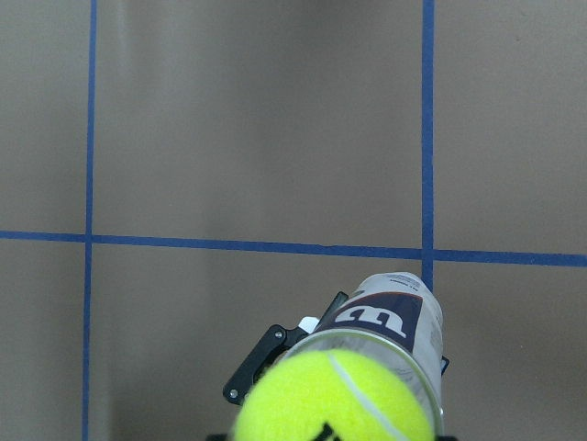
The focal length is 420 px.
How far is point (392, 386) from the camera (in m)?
0.129
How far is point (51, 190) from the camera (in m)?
0.547
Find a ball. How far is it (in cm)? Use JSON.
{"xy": [335, 394], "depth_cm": 12.3}
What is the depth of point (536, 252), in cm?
35.6
